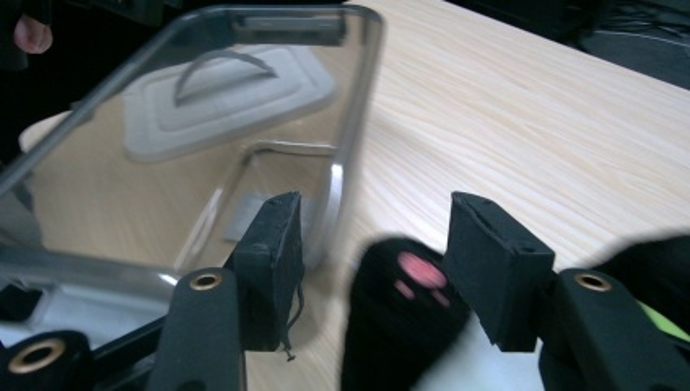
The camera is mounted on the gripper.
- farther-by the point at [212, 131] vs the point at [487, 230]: 29.8 cm
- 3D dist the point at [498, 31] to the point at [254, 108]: 35.0 cm
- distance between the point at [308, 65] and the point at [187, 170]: 20.2 cm
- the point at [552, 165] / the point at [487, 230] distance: 28.9 cm
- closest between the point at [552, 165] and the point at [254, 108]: the point at [552, 165]
